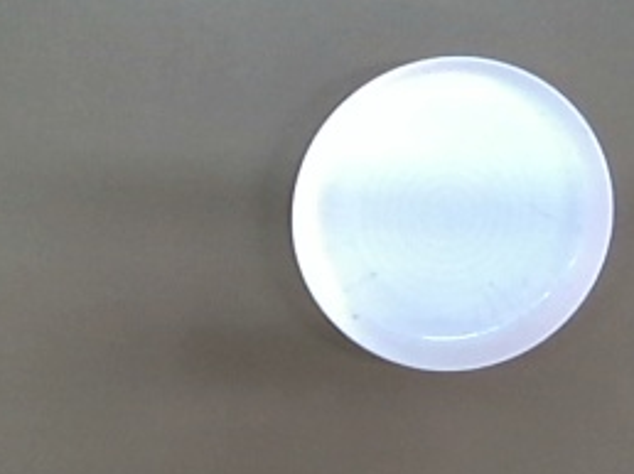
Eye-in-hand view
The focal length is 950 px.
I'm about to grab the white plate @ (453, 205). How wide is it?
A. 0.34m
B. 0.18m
B
